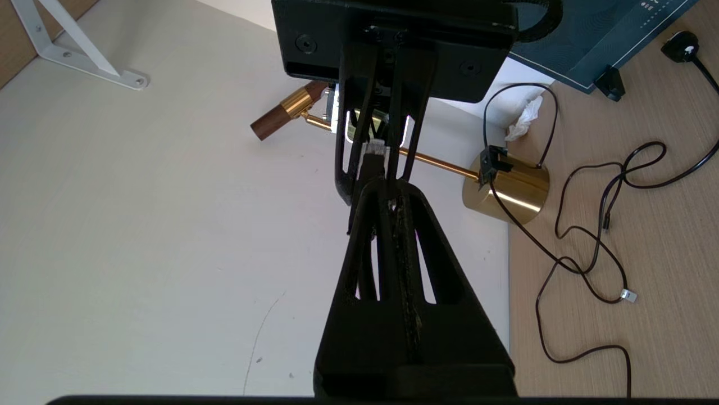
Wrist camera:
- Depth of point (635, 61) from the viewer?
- Looking through the camera, point (635, 61) is about 21.4 in away.
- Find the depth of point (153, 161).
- Point (153, 161) sits 23.3 in from the camera.
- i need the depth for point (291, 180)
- From the lens, point (291, 180) is about 25.5 in away.
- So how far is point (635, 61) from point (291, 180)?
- Straight-line distance, point (635, 61) to point (291, 180): 22.5 in.
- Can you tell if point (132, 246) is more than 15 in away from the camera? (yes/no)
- yes
